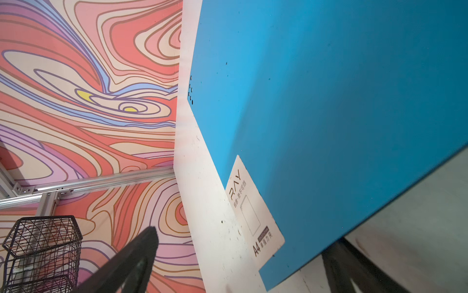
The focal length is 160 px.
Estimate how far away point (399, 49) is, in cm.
5.7
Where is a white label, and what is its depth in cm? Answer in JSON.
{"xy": [260, 230], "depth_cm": 13.9}
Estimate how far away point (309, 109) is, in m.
0.089
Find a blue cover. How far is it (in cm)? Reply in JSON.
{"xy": [329, 89], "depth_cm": 7.9}
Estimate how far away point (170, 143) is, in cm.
64.4
